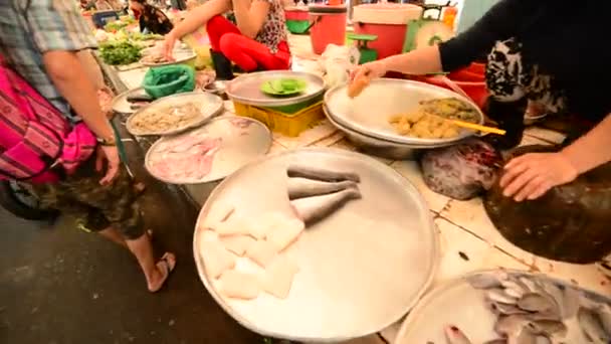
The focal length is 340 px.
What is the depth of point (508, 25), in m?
1.00
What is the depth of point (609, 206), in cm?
74.8
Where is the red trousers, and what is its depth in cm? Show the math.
Position in the image: (244, 47)
Edges: (206, 29), (288, 67)
Apparent span = √((288 − 206)² + (67 − 29)²) = 90 px
True span ≈ 46.2 cm
Depth = focal length × true span ÷ apparent span = 340 × 46.2 ÷ 90 = 174.5 cm
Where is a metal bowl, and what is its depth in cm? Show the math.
Position in the image: (379, 144)
Edges: (327, 118), (440, 146)
Apparent span = √((440 − 327)² + (146 − 118)²) = 116 px
True span ≈ 37.9 cm
Depth = focal length × true span ÷ apparent span = 340 × 37.9 ÷ 116 = 111.1 cm
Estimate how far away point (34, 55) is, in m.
0.89
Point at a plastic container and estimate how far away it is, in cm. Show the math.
Position in the image: (285, 117)
Edges: (235, 113), (324, 117)
Apparent span = √((324 − 235)² + (117 − 113)²) = 89 px
True span ≈ 34.6 cm
Depth = focal length × true span ÷ apparent span = 340 × 34.6 ÷ 89 = 132.2 cm
